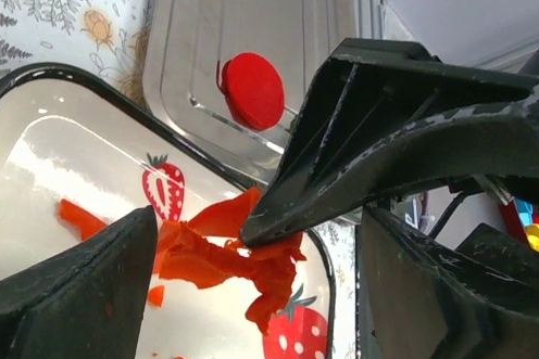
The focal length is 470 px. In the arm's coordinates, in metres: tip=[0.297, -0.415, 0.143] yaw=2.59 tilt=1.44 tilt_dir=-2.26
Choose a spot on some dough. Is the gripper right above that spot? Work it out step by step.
Dough: pixel (239, 258)
Going straight down, the gripper lands at: (260, 218)
Gap right in the image ≈ 0.011 m, after correcting for the viewing angle (in raw pixels, the point is left of the landing spot)
Gap up in the image ≈ -0.006 m
Image right, in the arm's axes = (cos(yaw), sin(yaw)) = (cos(2.59), sin(2.59)) = (-0.852, 0.524)
Image up, in the arm's axes = (-sin(yaw), cos(yaw)) = (-0.524, -0.852)
Move = gap right · image right + gap up · image up = 0.011 · (-0.852, 0.524) + (-0.006) · (-0.524, -0.852) = (-0.006, 0.011) m
New position = tip + move = (0.297, -0.415) + (-0.006, 0.011) = (0.291, -0.404) m
Length of the move = √((-0.006)² + 0.011²) = 0.013 m
Lined up (within 0.02 m)? 0.013 < 0.02, so yes
